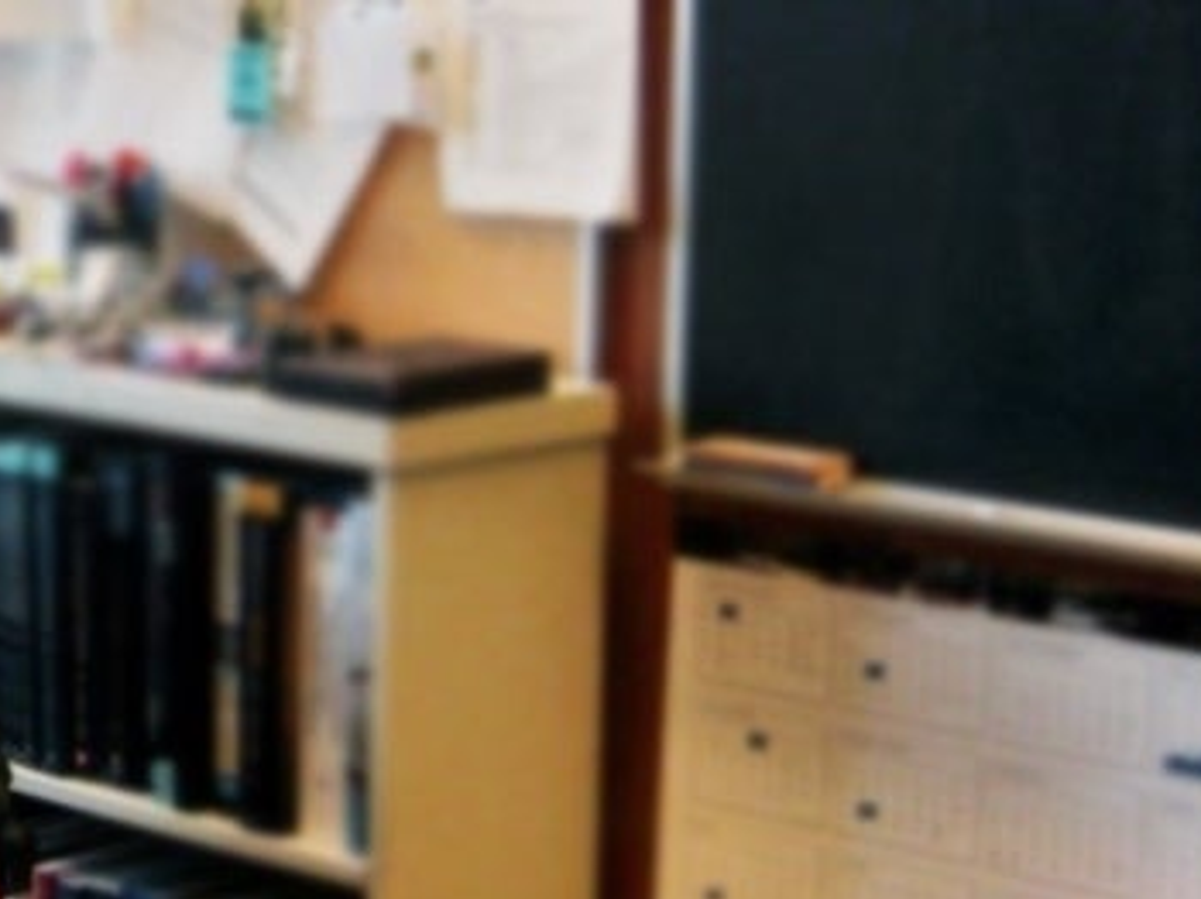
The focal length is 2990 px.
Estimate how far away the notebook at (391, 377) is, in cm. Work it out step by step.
Edge pixels: (272, 390), (546, 352)
Real span ≈ 16.7 cm
Span in pixels = √((546 − 272)² + (390 − 352)²) = 277 px
Depth = focal length × real span / span in pixels = 2990 × 16.7 / 277 = 180.3 cm
